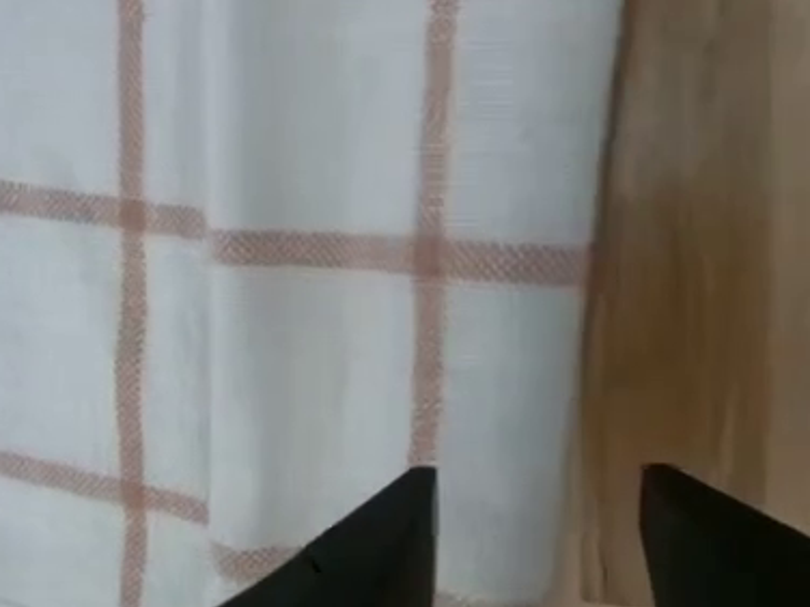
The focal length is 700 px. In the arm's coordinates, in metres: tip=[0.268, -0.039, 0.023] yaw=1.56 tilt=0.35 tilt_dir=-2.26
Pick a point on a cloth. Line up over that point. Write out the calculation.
Cloth: at (192, 214)
Spot straight below the gripper: (574, 463)
Offset right in the image ≈ -0.079 m
Offset up in the image ≈ 0.049 m
Image right, in the arm's axes = (cos(yaw), sin(yaw)) = (cos(1.56), sin(1.56)) = (0.011, 1.000)
Image up, in the arm's axes = (-sin(yaw), cos(yaw)) = (-1.000, 0.011)
Move = offset right * image right + offset up * image up = -0.079 * (0.011, 1.000) + 0.049 * (-1.000, 0.011) = (-0.050, -0.078) m
Goal = tip + move = (0.268, -0.039) + (-0.050, -0.078) = (0.218, -0.117) m
Length of the move = sqrt((-0.050)^2 + (-0.078)^2) = 0.093 m
Lined up before moving (within 0.02 m)? 0.093 >= 0.02, so no
